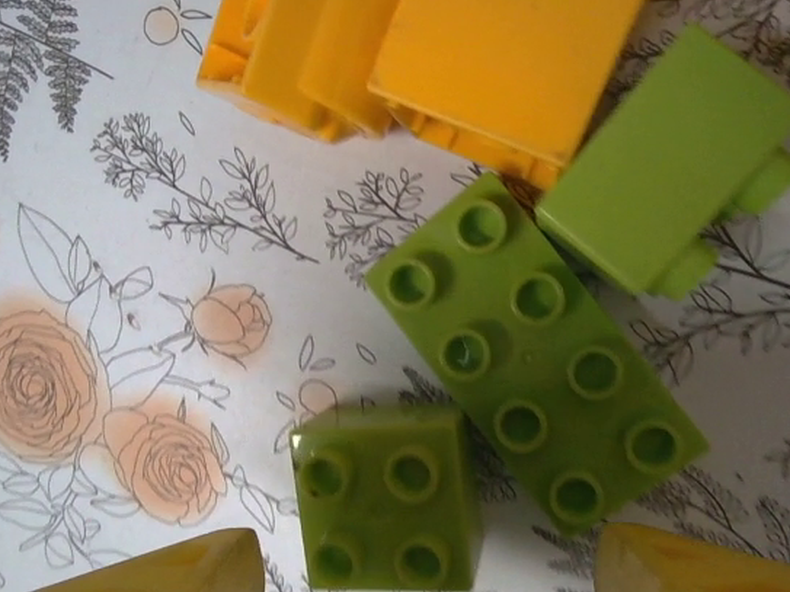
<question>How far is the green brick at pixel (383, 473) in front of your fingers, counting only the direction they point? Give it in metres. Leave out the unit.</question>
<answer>0.011</answer>
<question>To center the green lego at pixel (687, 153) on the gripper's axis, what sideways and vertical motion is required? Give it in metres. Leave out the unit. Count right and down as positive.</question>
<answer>[0.034, -0.062]</answer>
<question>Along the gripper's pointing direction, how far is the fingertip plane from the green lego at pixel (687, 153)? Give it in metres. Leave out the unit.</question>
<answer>0.008</answer>
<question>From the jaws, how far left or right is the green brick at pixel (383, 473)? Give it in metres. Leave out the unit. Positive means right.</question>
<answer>-0.008</answer>
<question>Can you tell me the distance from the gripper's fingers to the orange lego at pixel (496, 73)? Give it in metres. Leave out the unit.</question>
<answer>0.074</answer>
